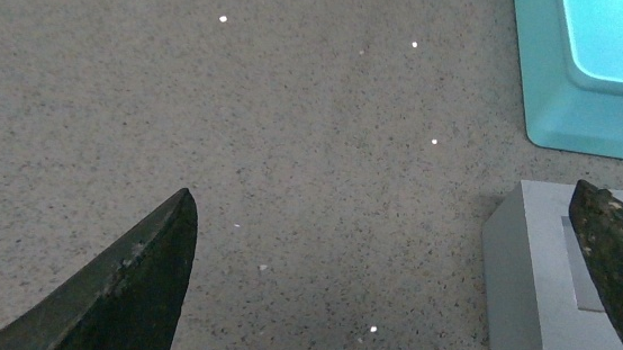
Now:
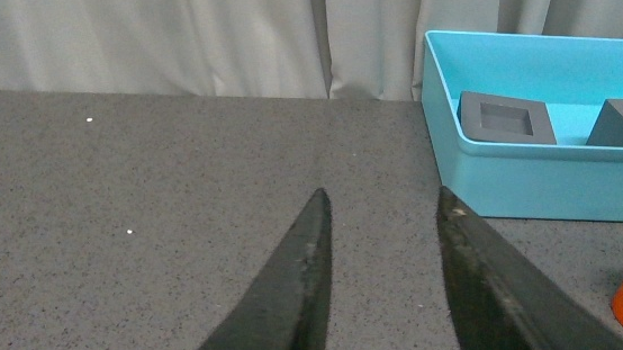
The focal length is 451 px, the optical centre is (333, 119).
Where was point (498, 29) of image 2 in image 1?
out of view
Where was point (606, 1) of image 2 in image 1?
out of view
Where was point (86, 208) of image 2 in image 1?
[95, 86]
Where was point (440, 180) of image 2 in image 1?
[521, 94]
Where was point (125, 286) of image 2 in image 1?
[136, 189]
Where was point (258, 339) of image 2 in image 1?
on the gripper
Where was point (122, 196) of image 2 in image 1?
[135, 74]
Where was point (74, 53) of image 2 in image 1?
out of view
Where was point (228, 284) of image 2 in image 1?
[250, 201]
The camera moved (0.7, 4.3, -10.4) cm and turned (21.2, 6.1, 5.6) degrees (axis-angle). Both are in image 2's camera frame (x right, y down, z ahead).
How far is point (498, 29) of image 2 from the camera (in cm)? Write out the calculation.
In image 1: out of view, so can't triangulate
Depth by eye ≈ 60.4 cm
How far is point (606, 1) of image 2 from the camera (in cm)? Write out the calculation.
In image 1: out of view, so can't triangulate
Depth by eye ≈ 57.9 cm
